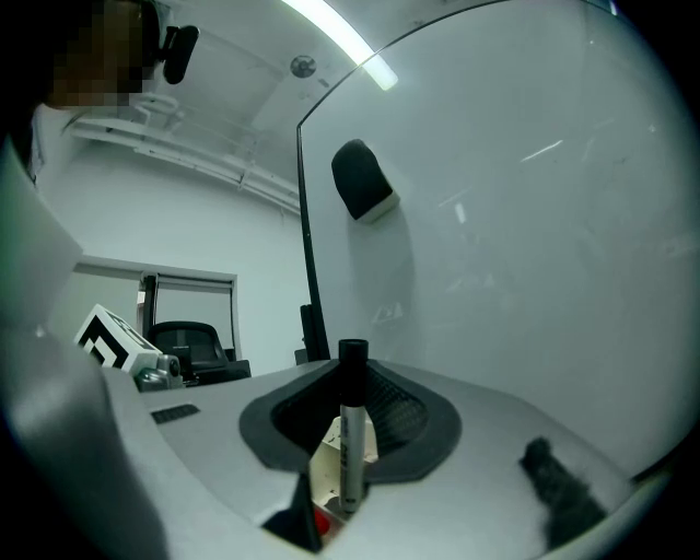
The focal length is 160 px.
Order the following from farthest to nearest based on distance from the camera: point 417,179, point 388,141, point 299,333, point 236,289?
point 299,333 → point 236,289 → point 388,141 → point 417,179

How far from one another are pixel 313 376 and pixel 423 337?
10.3 centimetres

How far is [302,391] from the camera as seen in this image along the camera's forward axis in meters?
0.065

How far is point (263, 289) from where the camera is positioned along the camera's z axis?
161.6 cm

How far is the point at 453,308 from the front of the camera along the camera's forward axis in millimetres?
124

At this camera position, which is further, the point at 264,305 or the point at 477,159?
the point at 264,305

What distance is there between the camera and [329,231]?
0.237m

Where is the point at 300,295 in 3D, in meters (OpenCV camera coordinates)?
(-0.640, 0.199, 1.965)

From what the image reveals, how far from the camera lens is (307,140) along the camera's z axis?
13.30 inches

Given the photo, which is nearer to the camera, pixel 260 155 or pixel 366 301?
pixel 366 301

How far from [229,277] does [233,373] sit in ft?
3.948

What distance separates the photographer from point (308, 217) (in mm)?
281

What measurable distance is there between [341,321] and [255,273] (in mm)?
1731

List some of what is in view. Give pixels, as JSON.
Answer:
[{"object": "whiteboard marker", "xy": [350, 431]}]

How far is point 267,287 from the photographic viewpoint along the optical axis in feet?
5.462

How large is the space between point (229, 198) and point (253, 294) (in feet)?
3.978

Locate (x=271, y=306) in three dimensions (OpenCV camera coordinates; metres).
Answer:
(-0.850, 0.287, 1.628)

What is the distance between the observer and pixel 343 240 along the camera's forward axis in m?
0.216
